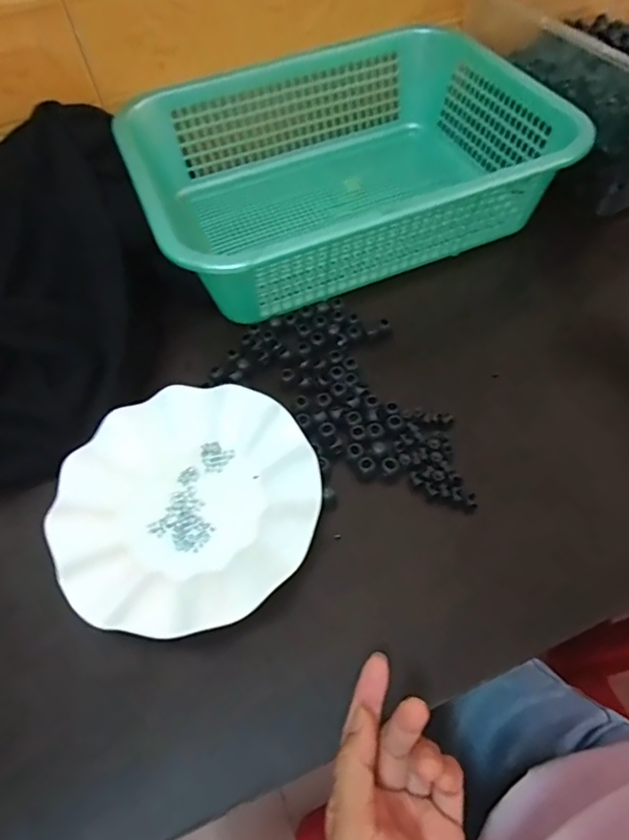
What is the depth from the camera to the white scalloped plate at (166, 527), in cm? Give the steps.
Edges: (46, 513), (320, 511)
Physical size across the view ≈ 19.7 cm
Apparent size = √((320 − 46)² + (513 − 511)²) = 274 px
Focal length ≈ 520 px
Depth = focal length × physical size / apparent size = 520 × 19.7 / 274 = 37.4 cm
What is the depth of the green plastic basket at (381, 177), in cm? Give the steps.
Edges: (155, 241), (570, 102)
Physical size across the view ≈ 43.8 cm
Apparent size = √((570 − 155)² + (241 − 102)²) = 438 px
Depth = focal length × physical size / apparent size = 520 × 43.8 / 438 = 52.0 cm
